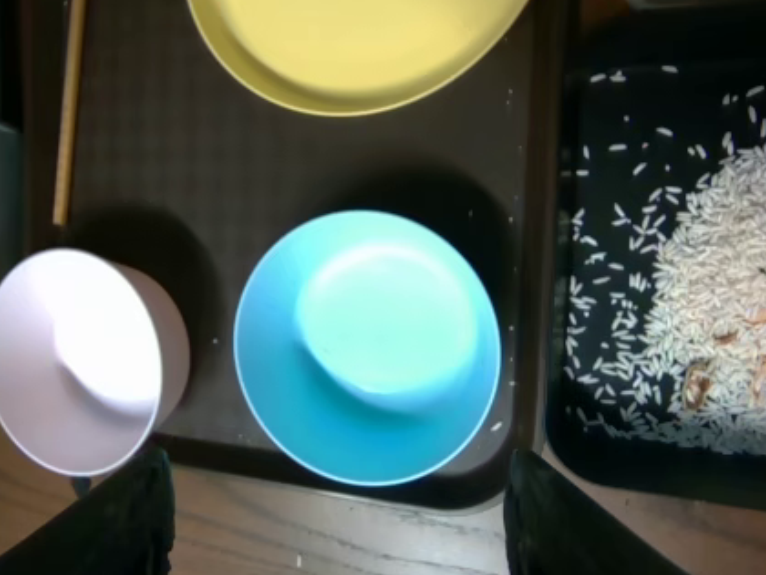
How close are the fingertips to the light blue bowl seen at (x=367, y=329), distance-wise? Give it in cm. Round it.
Around 20 cm to the light blue bowl seen at (x=367, y=329).
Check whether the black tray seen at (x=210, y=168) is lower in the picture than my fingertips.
No.
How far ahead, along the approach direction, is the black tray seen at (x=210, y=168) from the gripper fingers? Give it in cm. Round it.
25 cm more.
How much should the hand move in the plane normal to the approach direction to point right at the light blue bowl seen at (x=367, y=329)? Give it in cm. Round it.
To line the gripper up with the light blue bowl seen at (x=367, y=329) in its own frame, it should move 2 cm to the right and 7 cm down.
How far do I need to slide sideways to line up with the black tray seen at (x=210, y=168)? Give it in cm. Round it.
Roughly 7 cm to the left.
